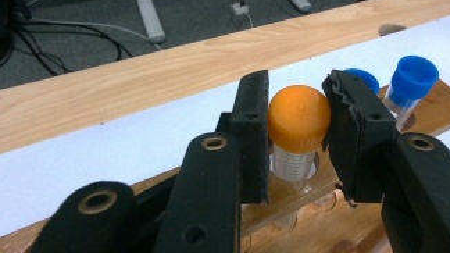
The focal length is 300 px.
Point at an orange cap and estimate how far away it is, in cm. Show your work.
Position in the image: (297, 107)
Endpoints: (299, 85), (299, 152)
Apparent size = 152 - 85 = 67 px
Actual size ~ 2.0 cm
Depth = focal length * actual size / apparent size = 300 * 2.0 / 67 = 9.0 cm
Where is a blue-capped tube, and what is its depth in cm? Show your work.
Position in the image: (414, 78)
Endpoints: (391, 79), (419, 99)
Apparent size = sqrt((419 - 391)**2 + (99 - 79)**2) = 34 px
Actual size ~ 1.4 cm
Depth = focal length * actual size / apparent size = 300 * 1.4 / 34 = 12.4 cm
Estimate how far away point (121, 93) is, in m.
0.286
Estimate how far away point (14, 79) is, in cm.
107.8
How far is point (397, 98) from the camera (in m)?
0.130
